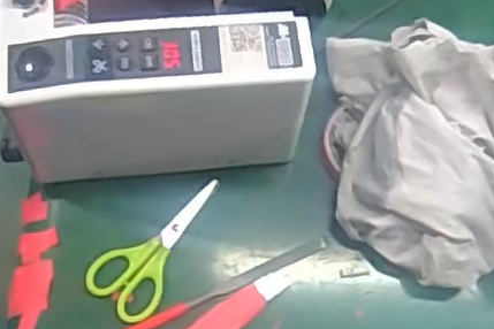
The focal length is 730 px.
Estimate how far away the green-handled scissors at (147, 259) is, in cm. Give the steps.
Opposite edges: (85, 275), (218, 186)
Actual size across the line of sight ~ 12.6 cm
Size in pixels = sqrt((218 - 85)**2 + (275 - 186)**2) = 160 px
Distance = focal length * actual size / size in pixels = 730 * 12.6 / 160 = 57.5 cm
